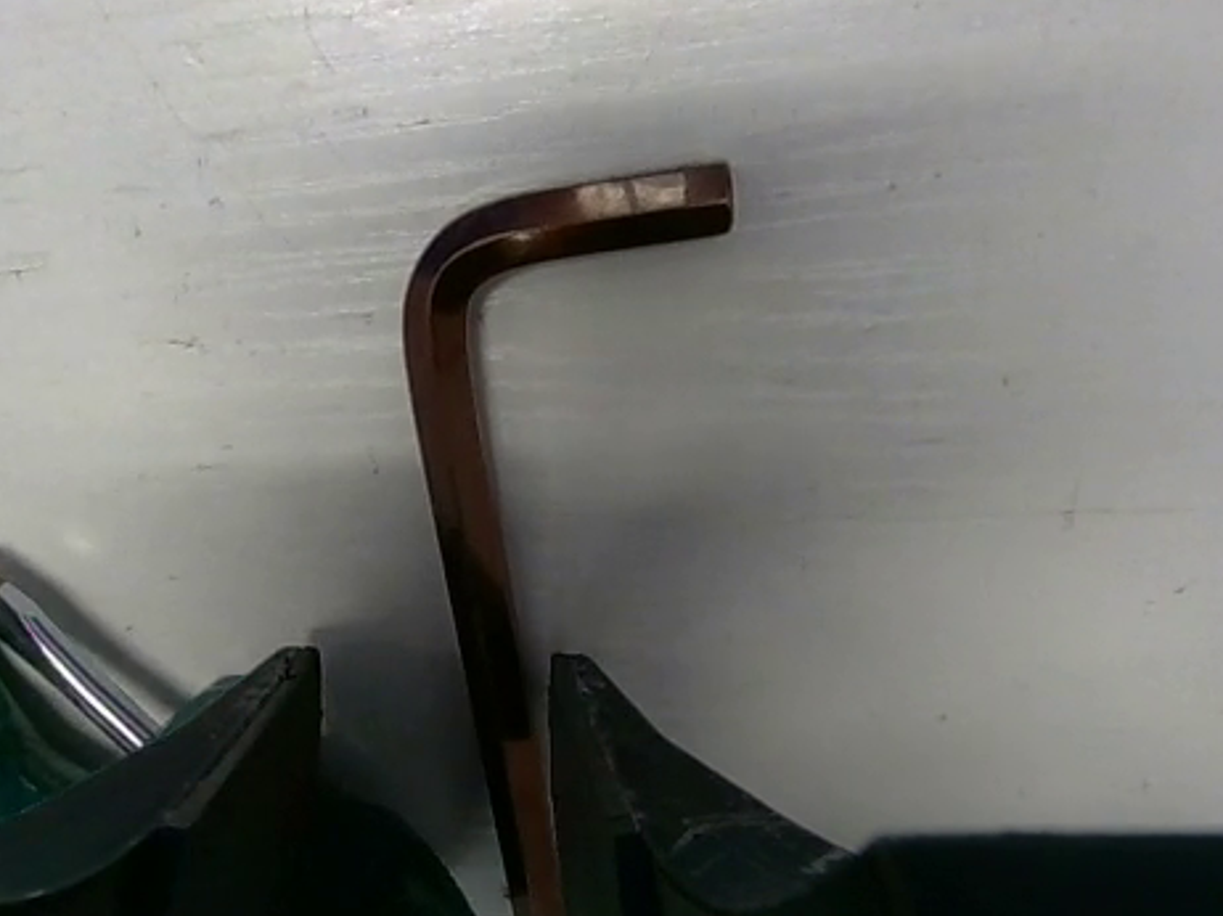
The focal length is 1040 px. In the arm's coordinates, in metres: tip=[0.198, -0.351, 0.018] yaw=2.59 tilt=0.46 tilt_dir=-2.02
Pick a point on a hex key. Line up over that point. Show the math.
Hex key: pixel (673, 205)
Where the gripper would land: (432, 659)
Offset right in the picture ≈ 0.029 m
Offset up in the picture ≈ 0.065 m
Picture right, in the arm's axes = (cos(yaw), sin(yaw)) = (cos(2.59), sin(2.59)) = (-0.852, 0.524)
Picture up, in the arm's axes = (-sin(yaw), cos(yaw)) = (-0.524, -0.852)
Move = offset right × picture right + offset up × picture up = 0.029 × (-0.852, 0.524) + 0.065 × (-0.524, -0.852) = (-0.059, -0.040) m
New position = tip + move = (0.198, -0.351) + (-0.059, -0.040) = (0.139, -0.391) m
Distance to move = √((-0.059)² + (-0.040)²) = 0.071 m
Lined up before moving (within 0.02 m)? 0.071 ≥ 0.02, so no
